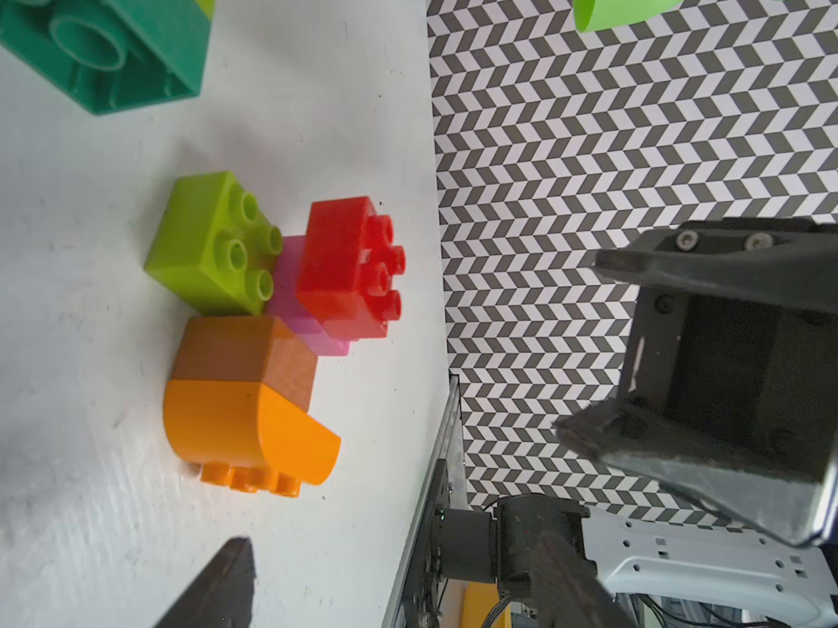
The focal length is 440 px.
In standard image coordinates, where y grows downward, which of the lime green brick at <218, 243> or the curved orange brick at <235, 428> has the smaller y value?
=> The lime green brick
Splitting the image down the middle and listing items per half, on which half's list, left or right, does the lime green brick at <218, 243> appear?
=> Left
